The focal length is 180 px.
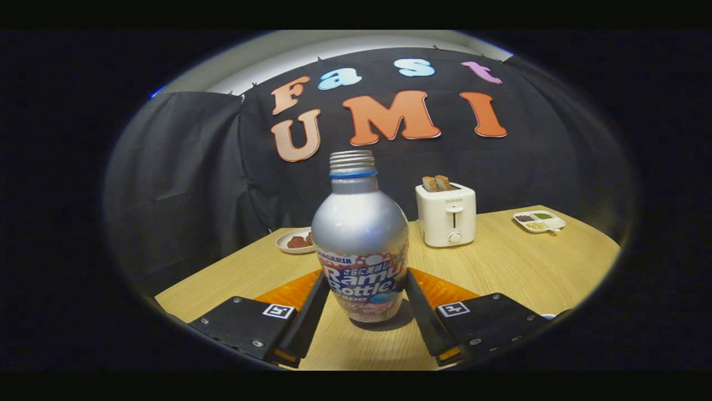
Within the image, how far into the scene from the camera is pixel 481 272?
0.913 ft

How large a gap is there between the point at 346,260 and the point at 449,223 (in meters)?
0.37

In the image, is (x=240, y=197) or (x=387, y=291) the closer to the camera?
(x=387, y=291)

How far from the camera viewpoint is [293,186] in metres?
1.04

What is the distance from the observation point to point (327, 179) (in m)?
0.94

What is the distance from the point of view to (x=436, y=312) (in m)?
0.07

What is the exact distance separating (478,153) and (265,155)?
3.964 ft

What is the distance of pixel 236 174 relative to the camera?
1.04 meters

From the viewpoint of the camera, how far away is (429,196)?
40.9cm

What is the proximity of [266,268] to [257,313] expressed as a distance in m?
0.49

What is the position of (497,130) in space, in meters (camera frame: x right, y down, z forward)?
(0.565, -0.371, 0.528)

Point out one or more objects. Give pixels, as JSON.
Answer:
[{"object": "wooden table", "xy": [517, 262]}, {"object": "small divided dish", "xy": [539, 221]}]

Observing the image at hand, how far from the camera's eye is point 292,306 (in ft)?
0.28

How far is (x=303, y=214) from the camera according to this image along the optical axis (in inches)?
42.48

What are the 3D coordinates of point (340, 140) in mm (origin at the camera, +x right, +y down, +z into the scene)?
(-101, -382, 836)

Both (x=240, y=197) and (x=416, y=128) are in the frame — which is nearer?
(x=416, y=128)

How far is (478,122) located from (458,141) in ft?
0.47

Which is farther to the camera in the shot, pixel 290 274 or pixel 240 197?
pixel 240 197
